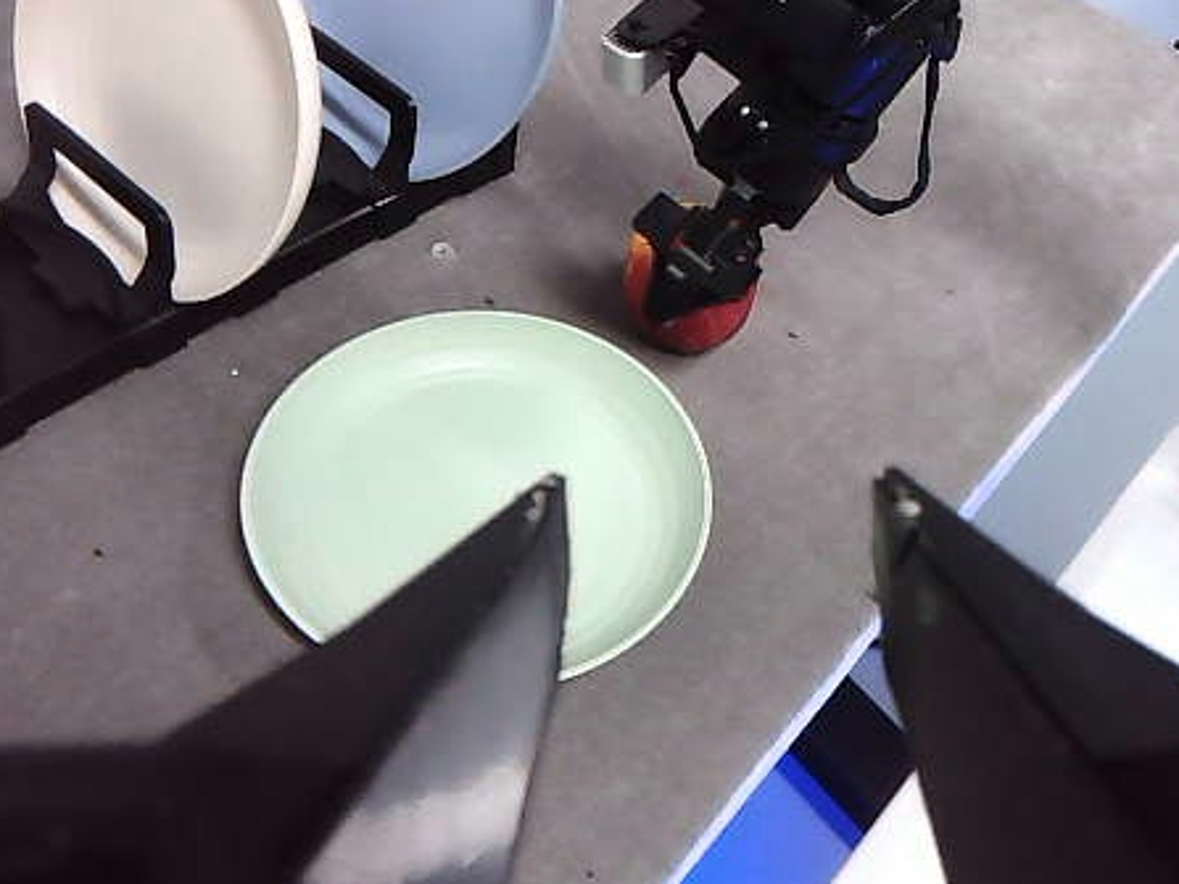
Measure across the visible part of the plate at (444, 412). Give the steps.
Actual span: about 20.3 cm
Edge pixels: (248, 451), (707, 520)
Span in pixels = sqrt((707 - 248)^2 + (520 - 451)^2) = 464 px
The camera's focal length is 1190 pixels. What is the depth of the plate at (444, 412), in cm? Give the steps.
Depth = focal length * actual span / span in pixels = 1190 * 20.3 / 464 = 52.1 cm
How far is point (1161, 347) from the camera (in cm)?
198.7
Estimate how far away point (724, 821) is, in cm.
47.6
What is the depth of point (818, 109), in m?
0.511
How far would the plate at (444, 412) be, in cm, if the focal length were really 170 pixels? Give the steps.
Depth = focal length * actual span / span in pixels = 170 * 20.3 / 464 = 7.4 cm
